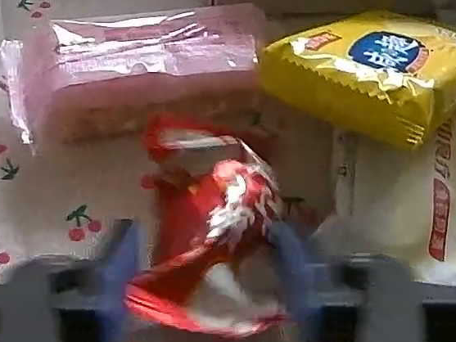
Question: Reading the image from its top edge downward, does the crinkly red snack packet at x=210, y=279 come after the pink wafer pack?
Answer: yes

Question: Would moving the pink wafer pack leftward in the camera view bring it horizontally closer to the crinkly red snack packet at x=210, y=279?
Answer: no

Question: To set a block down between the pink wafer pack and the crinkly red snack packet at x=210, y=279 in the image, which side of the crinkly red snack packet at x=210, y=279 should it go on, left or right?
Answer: left

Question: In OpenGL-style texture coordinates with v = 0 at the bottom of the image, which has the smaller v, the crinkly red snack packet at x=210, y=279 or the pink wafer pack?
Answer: the crinkly red snack packet

